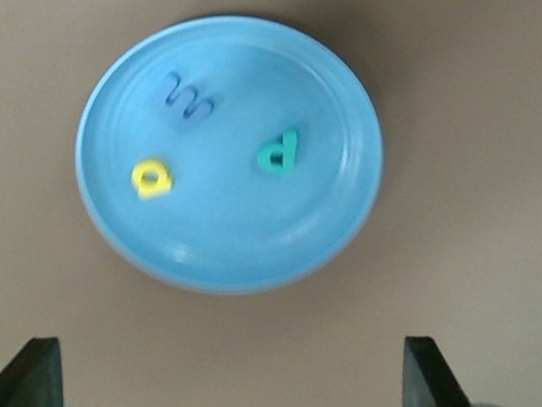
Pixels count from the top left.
Input: Exceeds 0.4 metres in width: the blue plate @ (231, 142)?
Output: no
Input: Range to the blue plate @ (231, 142) in meters? Leave out the unit.
Output: 0.393
